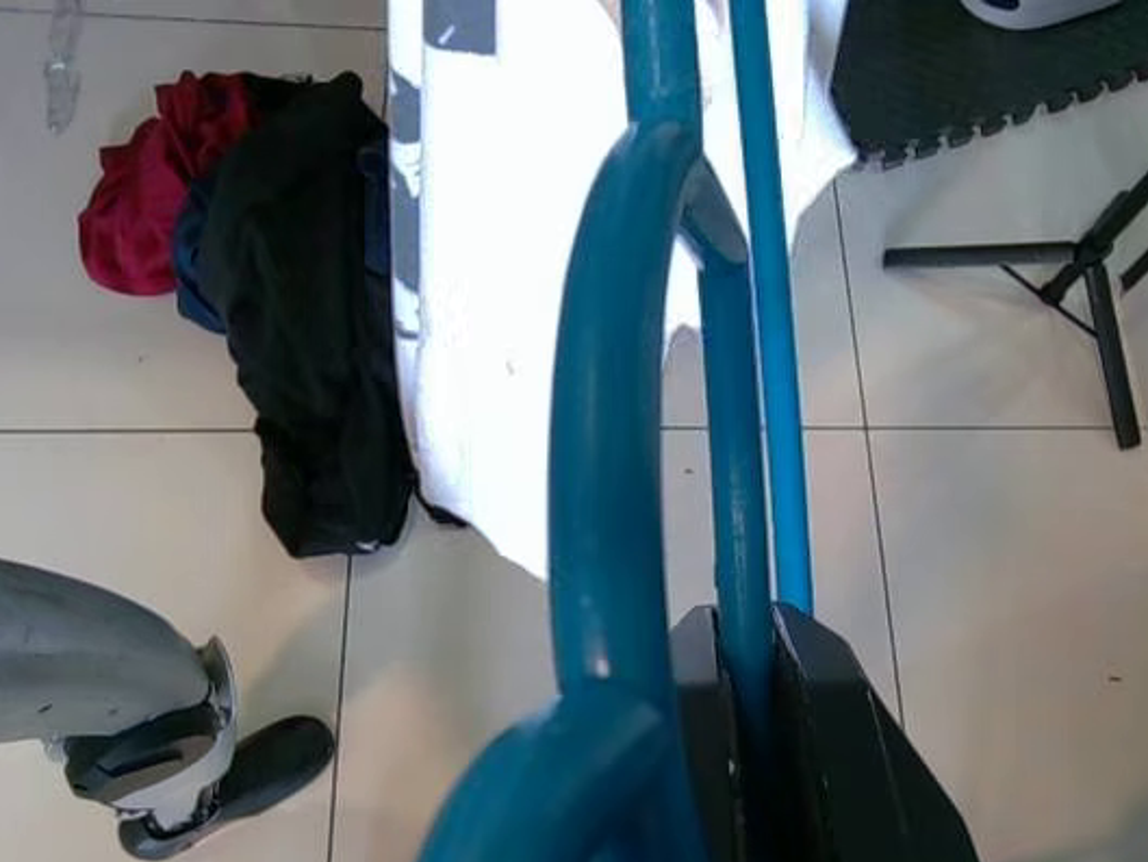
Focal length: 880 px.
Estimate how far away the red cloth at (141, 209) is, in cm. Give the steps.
Real span ~ 24.4 cm
Edges: (106, 284), (206, 74)
Apparent span = sqrt((206 - 106)**2 + (284 - 74)**2) = 233 px
Distance from the camera = focal length * real span / apparent span = 880 * 24.4 / 233 = 92.2 cm
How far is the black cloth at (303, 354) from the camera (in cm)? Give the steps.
Real span ~ 42.7 cm
Edges: (283, 108), (320, 551)
Apparent span = sqrt((320 - 283)**2 + (551 - 108)**2) = 445 px
Distance from the camera = focal length * real span / apparent span = 880 * 42.7 / 445 = 84.4 cm
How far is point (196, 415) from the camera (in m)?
0.909
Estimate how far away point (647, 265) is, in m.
0.064
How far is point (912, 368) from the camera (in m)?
1.018
